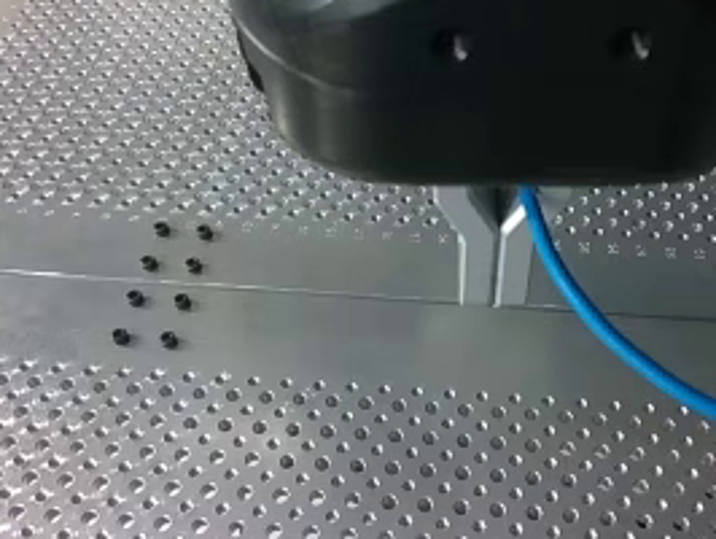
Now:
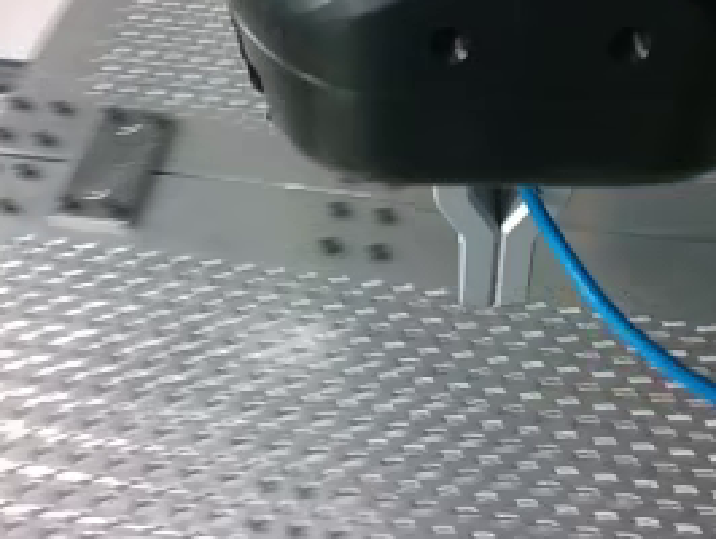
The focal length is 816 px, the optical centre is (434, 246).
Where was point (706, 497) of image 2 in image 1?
out of view
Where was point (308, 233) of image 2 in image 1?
[105, 327]
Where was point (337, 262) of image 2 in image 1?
[131, 357]
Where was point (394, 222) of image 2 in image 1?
[194, 313]
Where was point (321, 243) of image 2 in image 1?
[117, 338]
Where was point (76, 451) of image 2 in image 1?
out of view
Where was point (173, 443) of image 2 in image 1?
out of view
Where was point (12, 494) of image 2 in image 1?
out of view
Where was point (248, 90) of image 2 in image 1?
[64, 184]
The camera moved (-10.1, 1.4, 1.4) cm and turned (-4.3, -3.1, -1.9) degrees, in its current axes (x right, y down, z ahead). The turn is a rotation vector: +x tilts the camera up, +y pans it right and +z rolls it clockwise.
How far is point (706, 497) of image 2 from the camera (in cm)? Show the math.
Same point in image 1: out of view, so can't triangulate
Estimated depth ≈ 42.0 cm
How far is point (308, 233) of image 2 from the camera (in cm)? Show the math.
Same point in image 1: (105, 327)
Lens distortion: small
With the camera's turn undone = (105, 327) rotated by (4.3, 3.1, 1.9) degrees = (155, 255)
Disparity in x = 155 - 308 = -153 px
Pixels from centre = 155 - 434 = -279 px
Depth = (focal length · move right - pixels from centre · move ahead) / disparity = (816 · (-10.1) - (-279) · 1.4) / (-153) = (-8241.6 - (-390.6)) / (-153) = -7851 / (-153) = 51.3 cm
